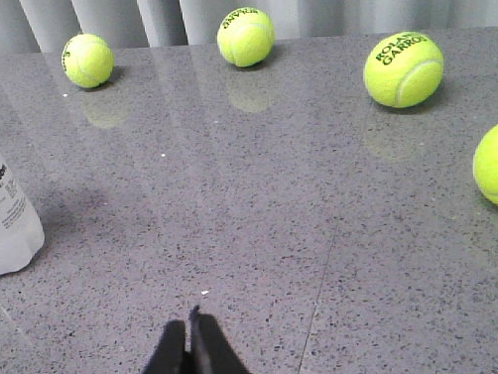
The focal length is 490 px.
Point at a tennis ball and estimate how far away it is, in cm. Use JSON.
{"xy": [405, 63], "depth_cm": 43.7}
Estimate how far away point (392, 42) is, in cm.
45.0
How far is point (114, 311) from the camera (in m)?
0.368
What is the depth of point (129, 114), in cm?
60.8
